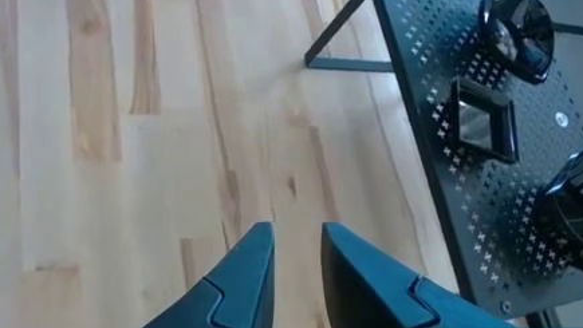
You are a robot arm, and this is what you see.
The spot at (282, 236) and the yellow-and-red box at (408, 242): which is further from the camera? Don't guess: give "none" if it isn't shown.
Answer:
none
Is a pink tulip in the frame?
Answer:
No
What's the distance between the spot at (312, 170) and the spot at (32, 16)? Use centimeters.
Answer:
32.5
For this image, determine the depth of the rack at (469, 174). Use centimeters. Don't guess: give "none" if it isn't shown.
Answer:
36.8
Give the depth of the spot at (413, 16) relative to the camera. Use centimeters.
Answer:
41.0
